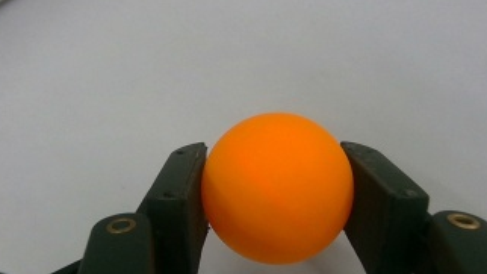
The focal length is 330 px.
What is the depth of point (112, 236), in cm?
6.6
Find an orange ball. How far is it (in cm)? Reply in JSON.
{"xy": [277, 186], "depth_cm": 7.4}
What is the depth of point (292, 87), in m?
0.158
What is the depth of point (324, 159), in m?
0.078
